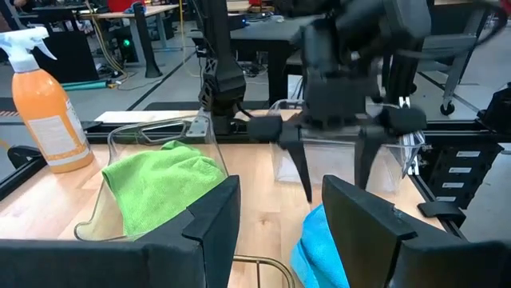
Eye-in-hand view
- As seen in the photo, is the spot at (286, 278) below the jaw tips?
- Yes.
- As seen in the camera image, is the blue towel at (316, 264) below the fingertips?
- Yes.
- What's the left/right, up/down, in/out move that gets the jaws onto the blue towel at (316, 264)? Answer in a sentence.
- Move 5.8 cm to the right, 17.5 cm down and 13.8 cm forward.
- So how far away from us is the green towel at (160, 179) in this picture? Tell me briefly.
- Estimated at 34.3 cm.
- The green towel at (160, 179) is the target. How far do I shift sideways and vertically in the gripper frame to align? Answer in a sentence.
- To line the gripper up with the green towel at (160, 179) in its own frame, it should move 14.0 cm to the left and 10.3 cm down.
